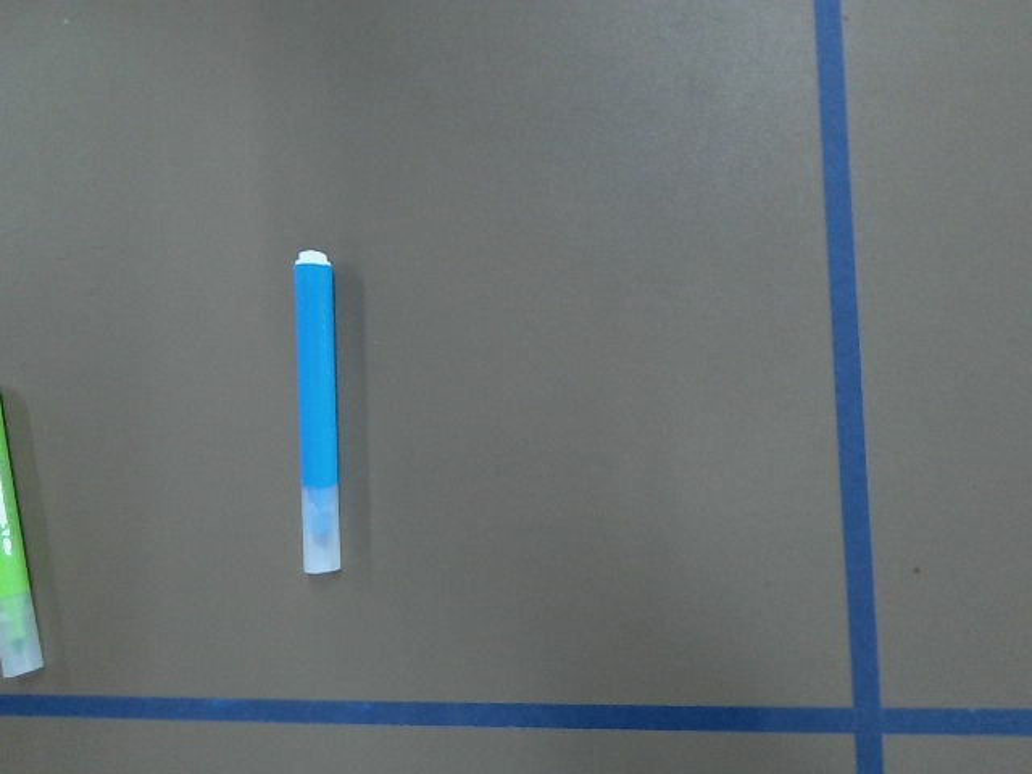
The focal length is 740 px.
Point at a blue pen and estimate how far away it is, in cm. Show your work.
Position in the image: (313, 273)
Edges: (313, 250), (323, 571)
Size in the image = √((323 - 313)² + (571 - 250)²) = 321 px
Real size ≈ 13.5 cm
Distance from the camera = focal length × real size / size in the image = 740 × 13.5 / 321 = 31.1 cm
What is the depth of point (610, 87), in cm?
30.8
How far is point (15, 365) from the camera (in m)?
0.348
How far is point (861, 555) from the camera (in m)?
0.288
